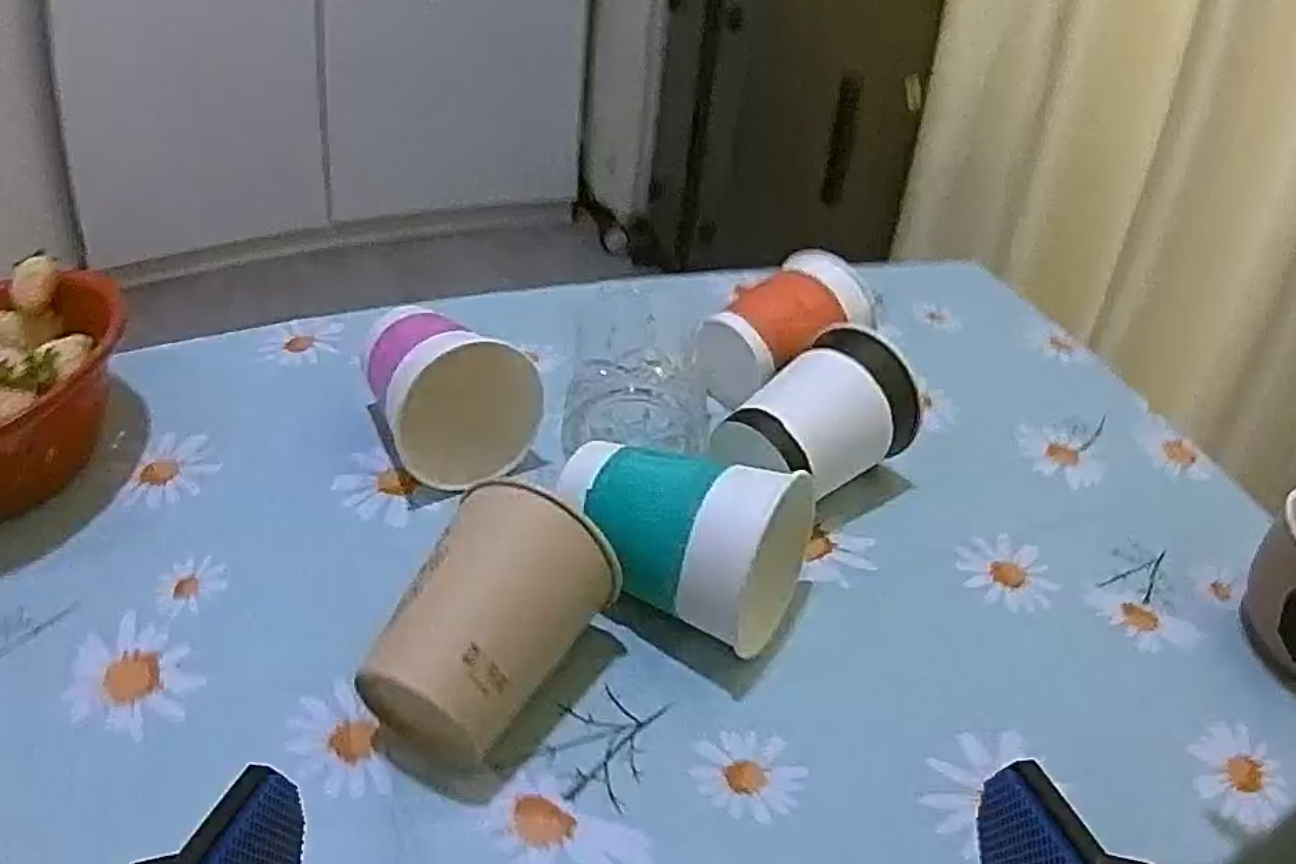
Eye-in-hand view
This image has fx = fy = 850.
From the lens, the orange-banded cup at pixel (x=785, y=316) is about 44.6 centimetres away.
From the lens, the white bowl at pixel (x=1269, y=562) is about 35.1 centimetres away.
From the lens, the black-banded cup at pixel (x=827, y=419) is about 38.0 centimetres away.
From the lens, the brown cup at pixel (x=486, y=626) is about 27.4 centimetres away.
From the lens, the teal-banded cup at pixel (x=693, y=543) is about 30.8 centimetres away.
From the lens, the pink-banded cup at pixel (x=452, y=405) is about 37.4 centimetres away.
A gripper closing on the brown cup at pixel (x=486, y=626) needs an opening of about 5.7 centimetres.
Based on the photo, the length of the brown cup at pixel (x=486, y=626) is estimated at 10.1 centimetres.
